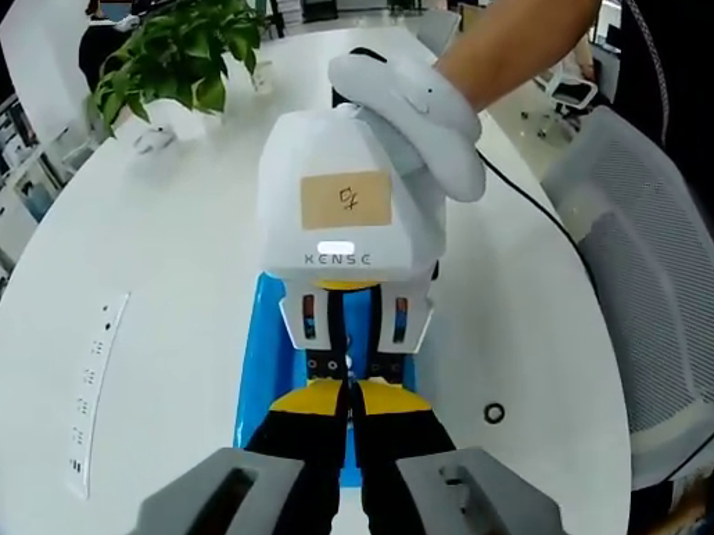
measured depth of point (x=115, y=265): 32.9 cm
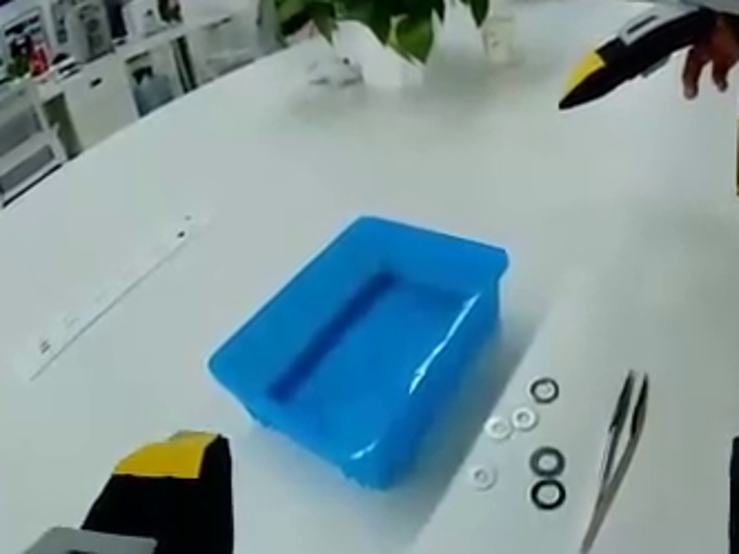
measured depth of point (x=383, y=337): 32.6 cm
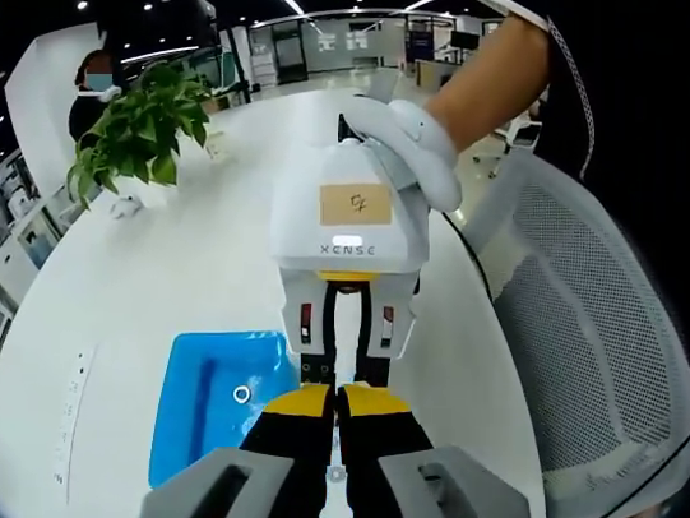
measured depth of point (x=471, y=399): 21.4 cm
